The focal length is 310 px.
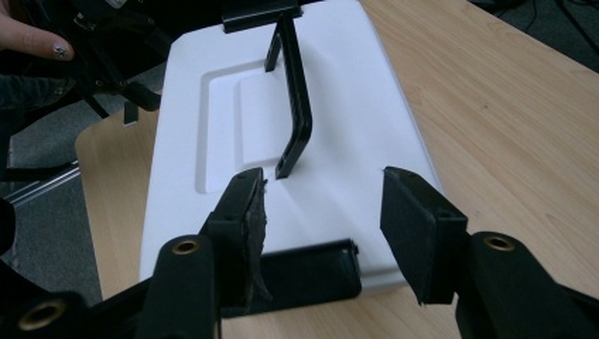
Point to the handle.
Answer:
(294, 106)

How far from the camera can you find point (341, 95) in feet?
0.713

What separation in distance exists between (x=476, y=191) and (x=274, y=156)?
0.724ft

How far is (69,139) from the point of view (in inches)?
60.17

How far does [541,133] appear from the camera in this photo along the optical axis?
323 mm

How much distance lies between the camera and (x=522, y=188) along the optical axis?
0.978 feet

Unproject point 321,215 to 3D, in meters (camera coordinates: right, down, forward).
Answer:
(0.013, 0.026, 0.175)

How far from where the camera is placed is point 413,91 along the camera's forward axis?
1.242 feet

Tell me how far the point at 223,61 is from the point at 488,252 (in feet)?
0.799

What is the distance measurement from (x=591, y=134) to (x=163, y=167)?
16.05 inches

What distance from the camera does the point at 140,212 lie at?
1.186 feet

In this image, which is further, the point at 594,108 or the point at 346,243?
the point at 594,108

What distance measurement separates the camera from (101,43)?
11.17 inches

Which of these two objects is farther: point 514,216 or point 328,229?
point 514,216

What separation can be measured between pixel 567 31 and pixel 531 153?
4.616ft

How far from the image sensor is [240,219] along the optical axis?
7.3 centimetres

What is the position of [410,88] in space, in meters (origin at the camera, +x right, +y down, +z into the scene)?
(0.139, -0.101, 0.382)
